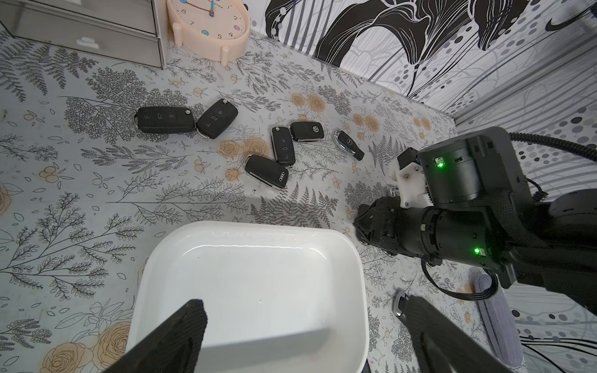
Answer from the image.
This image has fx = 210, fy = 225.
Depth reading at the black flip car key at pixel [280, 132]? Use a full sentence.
The z-distance from the camera to the black flip car key at pixel [280, 132] is 35.4 cm.
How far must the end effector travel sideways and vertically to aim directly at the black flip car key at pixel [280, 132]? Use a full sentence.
The alignment correction needed for the black flip car key at pixel [280, 132] in the end effector's frame is 3.5 cm left and 0.6 cm up.
